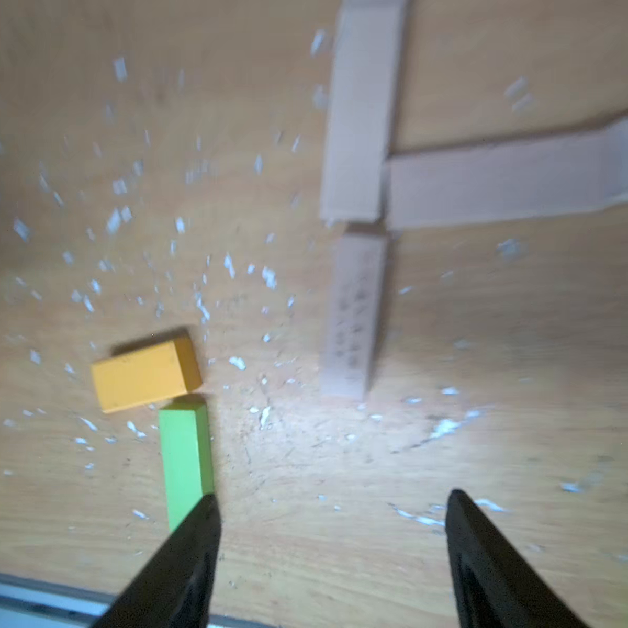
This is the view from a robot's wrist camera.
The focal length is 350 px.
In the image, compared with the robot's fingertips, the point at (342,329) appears higher.
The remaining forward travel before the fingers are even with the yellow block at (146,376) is 4 in.
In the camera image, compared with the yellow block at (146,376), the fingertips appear lower.
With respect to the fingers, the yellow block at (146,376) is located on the left.
